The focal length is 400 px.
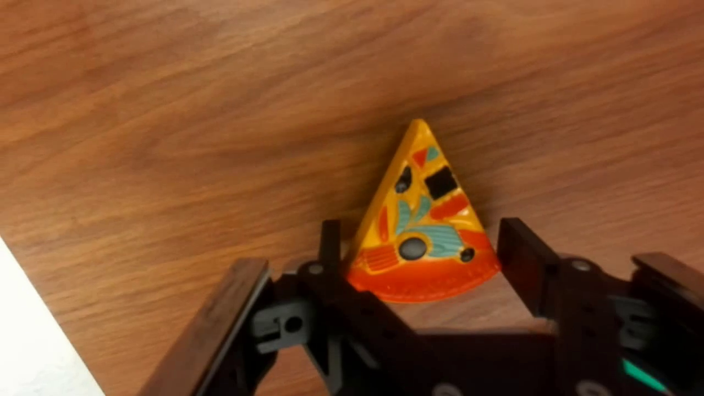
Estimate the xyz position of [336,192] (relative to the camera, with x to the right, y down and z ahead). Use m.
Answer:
(-0.007, -0.003, 0.165)

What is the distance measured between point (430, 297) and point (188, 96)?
0.120 meters

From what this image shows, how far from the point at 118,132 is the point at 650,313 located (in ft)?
0.617

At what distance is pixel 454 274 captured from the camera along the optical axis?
156 mm

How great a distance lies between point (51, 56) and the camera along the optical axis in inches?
5.74

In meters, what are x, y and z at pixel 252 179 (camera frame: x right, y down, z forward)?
(-0.041, -0.008, 0.163)

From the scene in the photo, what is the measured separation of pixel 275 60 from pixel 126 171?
75mm

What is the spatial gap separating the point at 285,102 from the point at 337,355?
0.308 feet

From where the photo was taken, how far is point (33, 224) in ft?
0.552

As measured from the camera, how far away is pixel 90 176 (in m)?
0.162

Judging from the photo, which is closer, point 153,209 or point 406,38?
point 406,38

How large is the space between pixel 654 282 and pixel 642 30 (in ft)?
0.303

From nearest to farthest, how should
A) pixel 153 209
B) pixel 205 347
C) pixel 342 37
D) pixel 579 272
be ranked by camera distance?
pixel 205 347, pixel 579 272, pixel 342 37, pixel 153 209

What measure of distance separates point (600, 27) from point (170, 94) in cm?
15.9

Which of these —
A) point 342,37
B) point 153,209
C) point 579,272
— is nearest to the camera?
point 579,272

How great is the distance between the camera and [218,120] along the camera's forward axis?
155 mm

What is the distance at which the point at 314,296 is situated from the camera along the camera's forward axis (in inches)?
4.41

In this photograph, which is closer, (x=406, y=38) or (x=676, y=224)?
(x=406, y=38)

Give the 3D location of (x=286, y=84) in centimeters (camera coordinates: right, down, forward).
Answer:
(-2.5, -4.3, 15.0)

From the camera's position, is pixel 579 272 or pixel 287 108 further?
pixel 287 108

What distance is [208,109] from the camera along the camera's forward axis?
0.503 ft

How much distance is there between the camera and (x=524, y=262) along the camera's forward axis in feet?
0.467

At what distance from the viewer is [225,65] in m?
0.148
